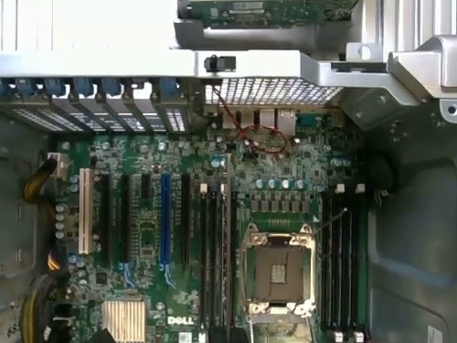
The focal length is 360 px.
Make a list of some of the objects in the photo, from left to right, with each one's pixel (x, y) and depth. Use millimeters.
- blue plastic part: [25, 87], 255 mm
- blue plastic part: [53, 87], 255 mm
- blue plastic part: [82, 86], 254 mm
- blue plastic part: [111, 86], 254 mm
- blue plastic part: [124, 267], 359 mm
- blue plastic part: [164, 256], 366 mm
- blue plastic part: [168, 86], 252 mm

